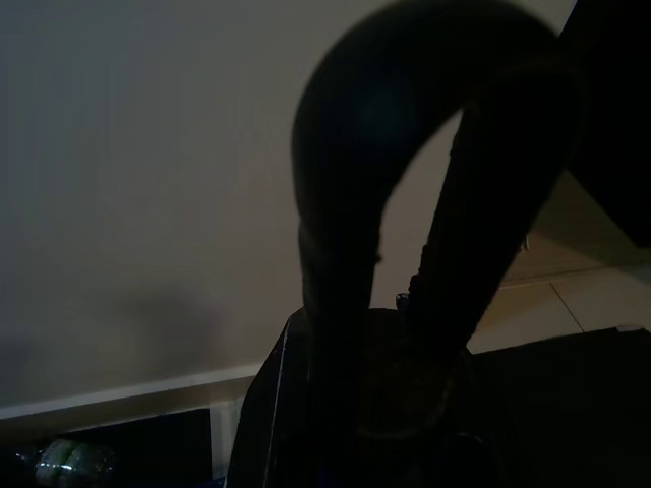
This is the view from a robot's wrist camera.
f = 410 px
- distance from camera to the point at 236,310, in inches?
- Somewhere near 20.7 inches.
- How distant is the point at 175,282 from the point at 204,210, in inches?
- That's roughly 4.4 inches.
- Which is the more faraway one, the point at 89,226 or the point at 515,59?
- I think the point at 89,226.
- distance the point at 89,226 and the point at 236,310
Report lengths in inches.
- Best guess: 8.0 inches.
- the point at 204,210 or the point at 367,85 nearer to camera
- The nearer one is the point at 367,85.
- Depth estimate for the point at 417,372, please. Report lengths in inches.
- It's about 2.7 inches away.
